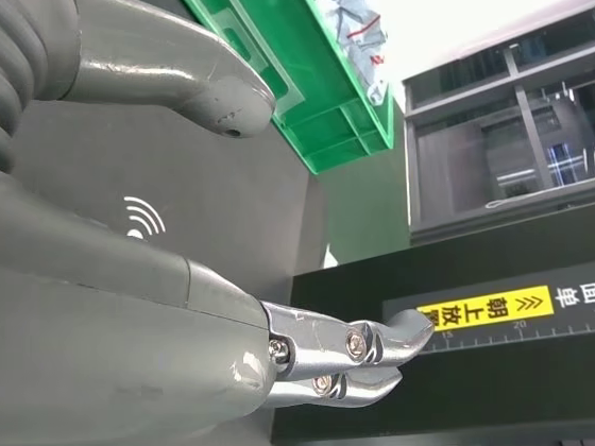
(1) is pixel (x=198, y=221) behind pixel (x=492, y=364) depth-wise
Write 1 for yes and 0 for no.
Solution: 1
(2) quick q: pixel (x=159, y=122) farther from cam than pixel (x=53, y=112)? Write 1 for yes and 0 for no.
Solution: 1
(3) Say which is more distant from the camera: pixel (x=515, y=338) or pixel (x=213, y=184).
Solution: pixel (x=213, y=184)
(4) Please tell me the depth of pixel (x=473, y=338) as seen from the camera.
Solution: about 27.0 cm
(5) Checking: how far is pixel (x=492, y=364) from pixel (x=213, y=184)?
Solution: about 21.3 cm
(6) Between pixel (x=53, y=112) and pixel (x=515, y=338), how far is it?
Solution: about 27.6 cm
